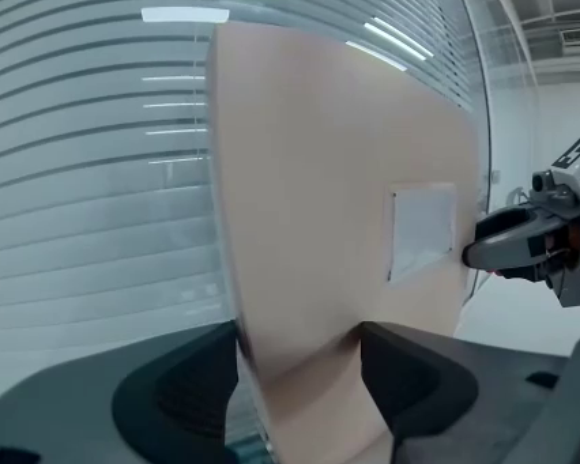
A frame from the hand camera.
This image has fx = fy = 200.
- point-to-point distance the box at pixel x=328, y=176–pixel x=277, y=100: 0.035 m.
- pixel x=380, y=378 depth value: 0.074 m.
- the box at pixel x=328, y=176 z-depth: 0.079 m.
- depth of pixel x=139, y=173: 0.111 m.
- camera-to-pixel x=277, y=100 distance: 0.065 m.
- pixel x=131, y=94 distance from pixel x=349, y=387: 0.221 m.
- pixel x=349, y=387 observed depth: 0.100 m.
- pixel x=380, y=378–pixel x=164, y=187 distance: 0.158 m.
